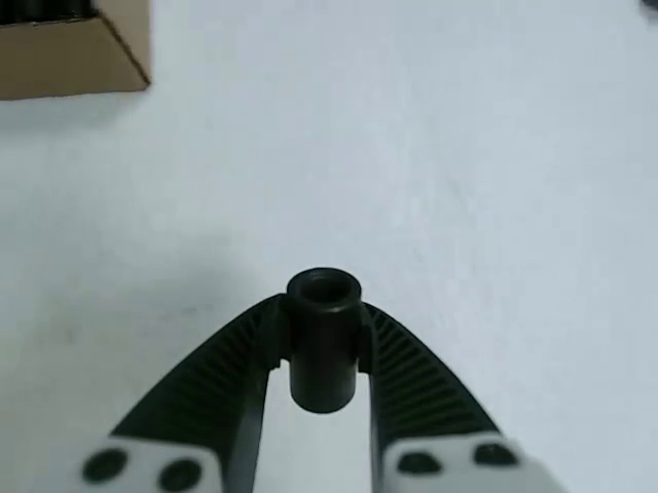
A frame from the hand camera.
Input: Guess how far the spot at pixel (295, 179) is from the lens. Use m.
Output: ~0.229m
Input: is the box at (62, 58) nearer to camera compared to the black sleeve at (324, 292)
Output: nope
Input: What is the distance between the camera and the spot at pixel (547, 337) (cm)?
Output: ~20.9cm
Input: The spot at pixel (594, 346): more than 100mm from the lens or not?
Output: yep
